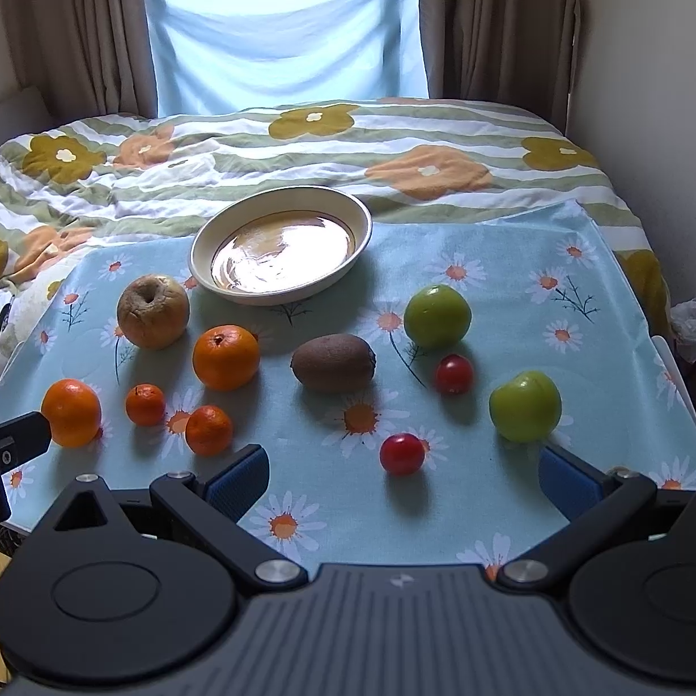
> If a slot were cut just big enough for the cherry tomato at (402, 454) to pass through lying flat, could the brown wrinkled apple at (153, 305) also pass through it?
no
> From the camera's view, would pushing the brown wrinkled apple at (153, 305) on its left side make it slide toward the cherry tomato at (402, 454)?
yes
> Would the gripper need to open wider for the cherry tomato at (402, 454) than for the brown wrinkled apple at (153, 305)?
no
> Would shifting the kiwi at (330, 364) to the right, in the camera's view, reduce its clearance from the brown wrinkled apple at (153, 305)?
no
